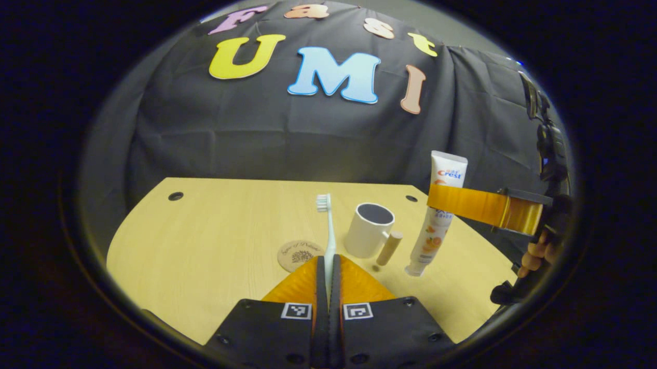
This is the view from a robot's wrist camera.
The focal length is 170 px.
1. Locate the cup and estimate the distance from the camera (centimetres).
(368, 229), 30.4 centimeters
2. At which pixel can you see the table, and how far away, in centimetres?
(214, 231), 29.6 centimeters
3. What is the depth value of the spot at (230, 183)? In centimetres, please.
54.6
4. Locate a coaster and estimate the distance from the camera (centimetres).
(298, 254), 29.4 centimeters
